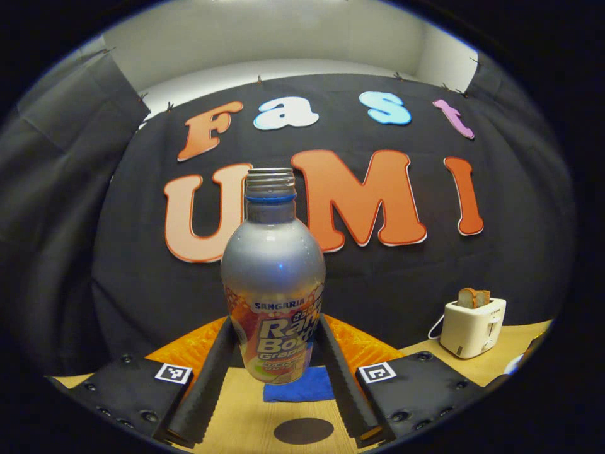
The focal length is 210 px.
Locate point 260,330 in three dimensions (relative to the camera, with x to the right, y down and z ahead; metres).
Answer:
(-0.021, 0.065, 0.096)

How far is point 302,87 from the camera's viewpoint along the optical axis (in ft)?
2.271

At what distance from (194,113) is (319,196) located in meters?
0.740

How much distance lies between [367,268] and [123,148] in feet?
3.848

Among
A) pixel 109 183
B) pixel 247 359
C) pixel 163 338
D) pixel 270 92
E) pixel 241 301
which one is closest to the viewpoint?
pixel 241 301

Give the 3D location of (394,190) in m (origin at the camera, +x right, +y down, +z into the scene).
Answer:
(0.261, -0.113, 0.515)

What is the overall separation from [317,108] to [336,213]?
19.01 inches

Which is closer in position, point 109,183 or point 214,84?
point 109,183

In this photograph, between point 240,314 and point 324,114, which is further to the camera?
point 324,114

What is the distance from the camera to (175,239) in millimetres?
479

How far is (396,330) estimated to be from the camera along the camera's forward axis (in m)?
0.434

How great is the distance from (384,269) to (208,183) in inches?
21.95

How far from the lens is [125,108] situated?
58.6cm

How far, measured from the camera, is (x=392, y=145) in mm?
563

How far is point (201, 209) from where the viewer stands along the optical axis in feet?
1.672

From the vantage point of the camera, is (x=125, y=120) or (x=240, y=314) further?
(x=125, y=120)

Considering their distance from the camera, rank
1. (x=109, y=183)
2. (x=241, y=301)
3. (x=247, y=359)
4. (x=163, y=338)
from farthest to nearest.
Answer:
(x=109, y=183), (x=163, y=338), (x=247, y=359), (x=241, y=301)

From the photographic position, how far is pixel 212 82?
0.806 meters

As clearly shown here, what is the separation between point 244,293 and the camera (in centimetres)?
8.9

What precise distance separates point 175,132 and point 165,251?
1.902 feet

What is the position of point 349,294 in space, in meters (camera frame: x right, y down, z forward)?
(0.120, 0.187, 0.463)

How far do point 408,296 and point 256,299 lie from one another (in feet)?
1.653

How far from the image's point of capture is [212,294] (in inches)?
17.52
